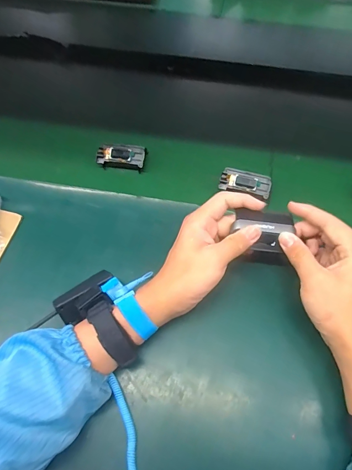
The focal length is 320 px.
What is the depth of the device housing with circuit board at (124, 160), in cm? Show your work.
Edge pixels: (96, 154), (145, 159)
Physical size ≈ 7.5 cm
Apparent size = √((145 - 96)² + (159 - 154)²) = 49 px
Distance = focal length · physical size / apparent size = 320 · 7.5 / 49 = 49.0 cm
